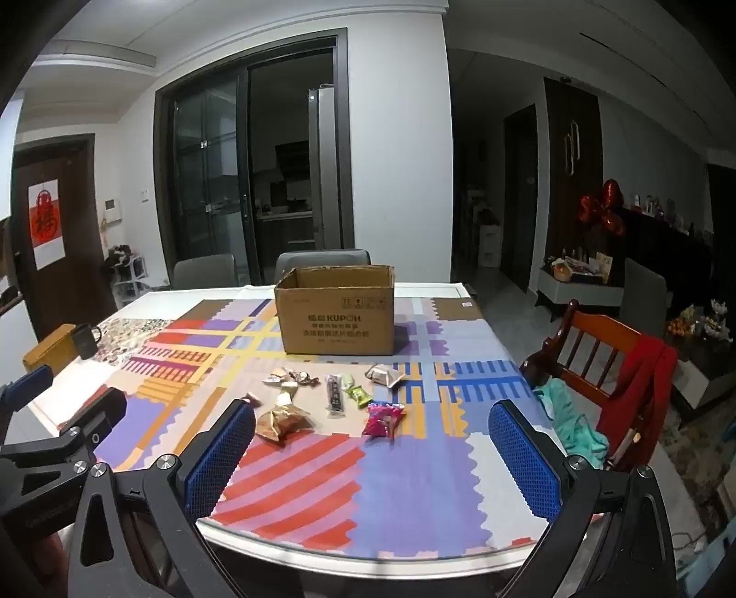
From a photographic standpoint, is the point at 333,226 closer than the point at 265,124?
Yes

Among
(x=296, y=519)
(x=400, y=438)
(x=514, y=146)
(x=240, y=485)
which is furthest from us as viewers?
(x=514, y=146)

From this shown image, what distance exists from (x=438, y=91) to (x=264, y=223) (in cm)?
299.7

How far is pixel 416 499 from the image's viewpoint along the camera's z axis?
0.953 feet

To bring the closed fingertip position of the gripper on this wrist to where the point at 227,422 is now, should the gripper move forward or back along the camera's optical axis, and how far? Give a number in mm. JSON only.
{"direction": "back", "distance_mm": 40}

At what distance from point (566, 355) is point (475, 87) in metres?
3.148

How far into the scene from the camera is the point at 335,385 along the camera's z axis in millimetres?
479

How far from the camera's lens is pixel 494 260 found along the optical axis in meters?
3.562

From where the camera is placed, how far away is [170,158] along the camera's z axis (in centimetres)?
155.3

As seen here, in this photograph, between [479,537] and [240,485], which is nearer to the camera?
[479,537]

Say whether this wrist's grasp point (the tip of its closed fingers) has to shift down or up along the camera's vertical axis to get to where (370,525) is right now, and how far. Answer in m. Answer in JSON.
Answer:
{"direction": "down", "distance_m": 0.201}

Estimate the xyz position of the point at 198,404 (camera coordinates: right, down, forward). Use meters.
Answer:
(-0.325, 0.163, 0.441)

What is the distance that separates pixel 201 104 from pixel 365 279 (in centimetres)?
210.0

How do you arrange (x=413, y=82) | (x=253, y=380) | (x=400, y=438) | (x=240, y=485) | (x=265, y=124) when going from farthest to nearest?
(x=265, y=124)
(x=413, y=82)
(x=253, y=380)
(x=400, y=438)
(x=240, y=485)

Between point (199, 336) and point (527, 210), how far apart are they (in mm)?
3184

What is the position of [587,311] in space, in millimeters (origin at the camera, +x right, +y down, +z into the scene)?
(2079, -50, 2165)

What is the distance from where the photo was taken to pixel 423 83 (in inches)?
47.91

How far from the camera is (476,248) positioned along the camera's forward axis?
3.583 metres

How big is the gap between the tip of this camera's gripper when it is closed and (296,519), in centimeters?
25.9

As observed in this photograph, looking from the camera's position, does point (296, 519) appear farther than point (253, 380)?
No

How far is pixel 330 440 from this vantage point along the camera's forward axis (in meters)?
0.383

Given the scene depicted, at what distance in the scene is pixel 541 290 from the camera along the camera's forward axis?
92.41 inches

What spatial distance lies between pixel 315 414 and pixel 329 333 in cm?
17.8

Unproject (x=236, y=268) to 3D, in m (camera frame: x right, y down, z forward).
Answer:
(-0.604, -0.214, 1.153)

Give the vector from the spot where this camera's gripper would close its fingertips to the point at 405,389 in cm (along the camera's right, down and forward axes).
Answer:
(5.7, 9.1, 35.5)

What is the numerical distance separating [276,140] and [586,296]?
160.99 inches

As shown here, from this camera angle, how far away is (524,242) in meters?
2.819
